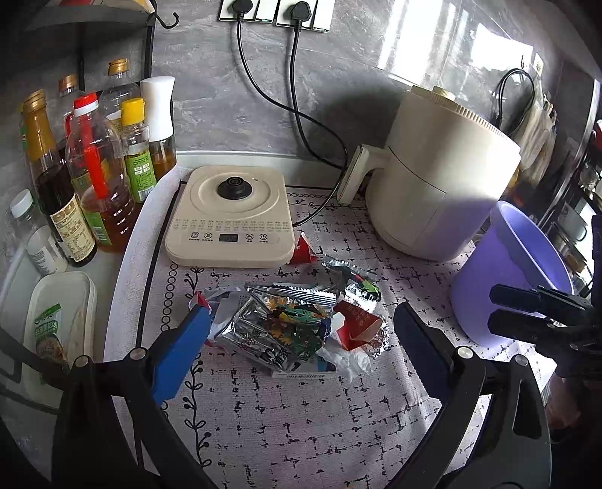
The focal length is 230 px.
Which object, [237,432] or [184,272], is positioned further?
[184,272]

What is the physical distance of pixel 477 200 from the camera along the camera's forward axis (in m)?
0.27

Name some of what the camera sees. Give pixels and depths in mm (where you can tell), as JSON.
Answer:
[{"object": "cream induction cooker", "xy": [230, 218], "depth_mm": 311}, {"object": "purple bucket", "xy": [512, 275]}, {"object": "patterned counter mat", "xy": [301, 421], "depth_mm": 173}, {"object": "air fryer", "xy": [437, 181], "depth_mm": 266}]

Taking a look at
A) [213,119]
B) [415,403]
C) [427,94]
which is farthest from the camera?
[213,119]

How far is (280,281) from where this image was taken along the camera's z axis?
0.948 feet

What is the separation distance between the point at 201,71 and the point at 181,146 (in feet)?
0.50

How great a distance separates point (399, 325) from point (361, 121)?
41.2 cm

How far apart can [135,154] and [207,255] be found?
0.616 feet

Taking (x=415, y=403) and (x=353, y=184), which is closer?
(x=415, y=403)

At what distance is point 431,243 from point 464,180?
119 millimetres

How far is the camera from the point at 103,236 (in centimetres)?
22.9

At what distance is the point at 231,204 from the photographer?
0.33 m

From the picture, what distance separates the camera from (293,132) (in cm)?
40.2

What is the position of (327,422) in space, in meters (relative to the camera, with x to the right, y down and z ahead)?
(0.026, 0.178, 0.174)

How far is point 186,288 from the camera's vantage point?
252 mm

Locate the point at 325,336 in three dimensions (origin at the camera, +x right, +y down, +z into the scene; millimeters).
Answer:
(20, 75, 170)

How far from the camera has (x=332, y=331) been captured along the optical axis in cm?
19.6

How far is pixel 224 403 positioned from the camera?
17.3 centimetres
